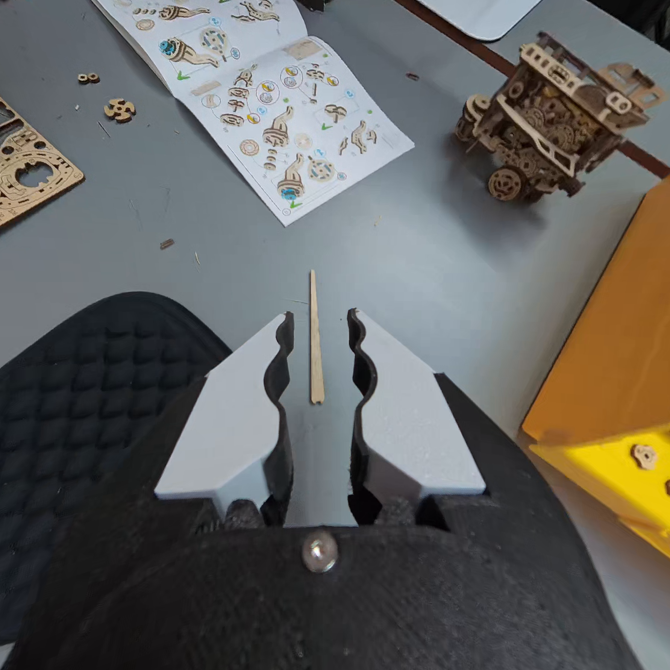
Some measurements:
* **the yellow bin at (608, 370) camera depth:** 168 mm
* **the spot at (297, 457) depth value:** 186 mm
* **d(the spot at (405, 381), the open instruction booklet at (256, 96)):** 277 mm
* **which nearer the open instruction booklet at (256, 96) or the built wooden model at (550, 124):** the built wooden model
